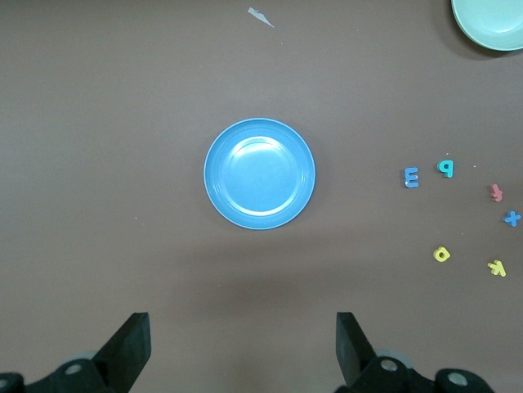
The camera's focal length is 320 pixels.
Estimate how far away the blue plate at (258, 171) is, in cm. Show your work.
Actual size ≈ 19.8 cm
Opposite edges: (220, 134), (299, 213)
Size in the image = sqrt((299 - 220)^2 + (213 - 134)^2) = 112 px
Depth = focal length * actual size / size in the image = 320 * 19.8 / 112 = 56.6 cm
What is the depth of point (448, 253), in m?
0.60
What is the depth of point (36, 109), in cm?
57.4
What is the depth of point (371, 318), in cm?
61.4
